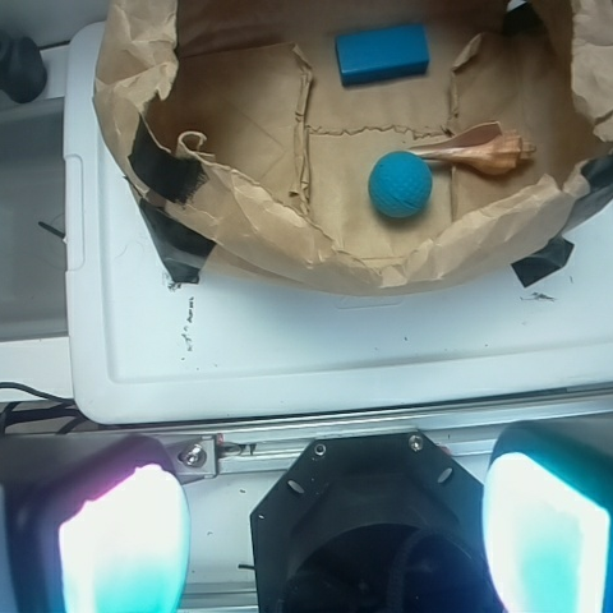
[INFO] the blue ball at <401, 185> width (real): 4 centimetres
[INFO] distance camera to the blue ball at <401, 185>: 25 centimetres
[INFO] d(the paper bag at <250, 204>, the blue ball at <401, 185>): 13 centimetres
